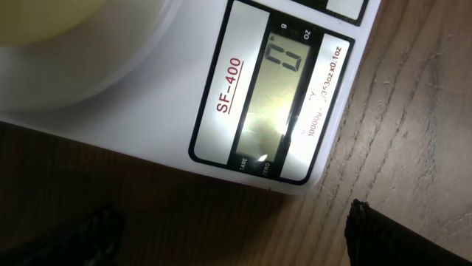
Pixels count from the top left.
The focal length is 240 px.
Input: For the fingers to point straight at the display located at (285, 54), how much horizontal and vertical travel is needed?
Output: 0.021 m right and 0.058 m up to line up with the display located at (285, 54).
Input: To center the gripper on the pale-yellow bowl located at (35, 19), go left or right?
Output: Left, I think.
Input: Distance, please: fingertips to the scale located at (223, 110).
Output: 0.044 m, roughly.
Input: would 0.02 m of forward travel leave the gripper short of the display located at (285, 54)
True or false?
Output: true
